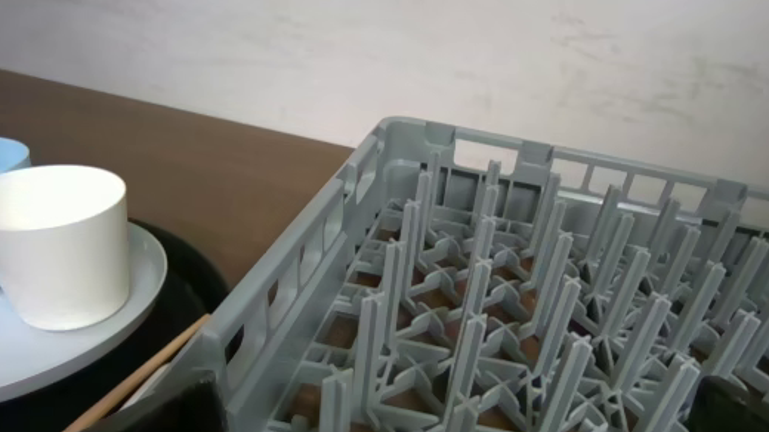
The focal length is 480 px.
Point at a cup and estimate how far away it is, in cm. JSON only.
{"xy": [56, 250], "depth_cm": 25.4}
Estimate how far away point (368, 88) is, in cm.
60.4
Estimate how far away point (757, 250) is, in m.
0.374
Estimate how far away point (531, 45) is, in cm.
54.3
